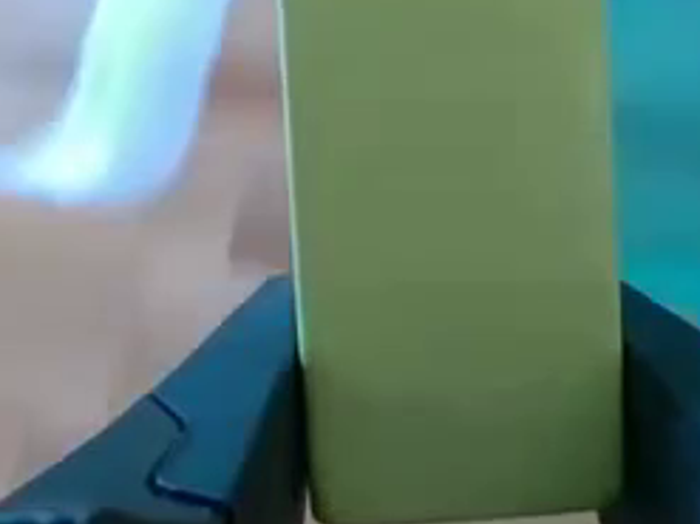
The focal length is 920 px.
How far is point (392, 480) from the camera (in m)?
0.083
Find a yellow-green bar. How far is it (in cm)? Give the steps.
Location: (449, 157)
Endpoints: (293, 197), (610, 183)
Span in the image = sqrt((610 - 293)**2 + (197 - 183)**2) = 317 px
True span ~ 2.8 cm
Depth = focal length * true span / span in the image = 920 * 2.8 / 317 = 8.1 cm
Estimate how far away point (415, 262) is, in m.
0.082
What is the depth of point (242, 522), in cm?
6.7
